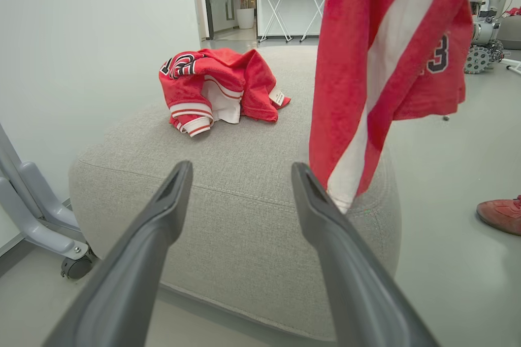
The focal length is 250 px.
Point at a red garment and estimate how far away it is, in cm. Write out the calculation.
Position in the image: (217, 81)
Edge pixels: (165, 98), (274, 78)
Span in the image = √((274 − 165)² + (98 − 78)²) = 111 px
Physical span ≈ 17.9 cm
Distance from the camera = focal length × physical span / span in the image = 250 × 17.9 / 111 = 40.3 cm
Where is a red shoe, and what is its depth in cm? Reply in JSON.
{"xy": [512, 215], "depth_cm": 58.2}
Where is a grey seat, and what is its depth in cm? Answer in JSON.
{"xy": [241, 265], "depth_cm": 32.7}
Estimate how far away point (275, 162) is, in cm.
33.6
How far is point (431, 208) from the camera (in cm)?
69.9
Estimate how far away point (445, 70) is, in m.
0.203
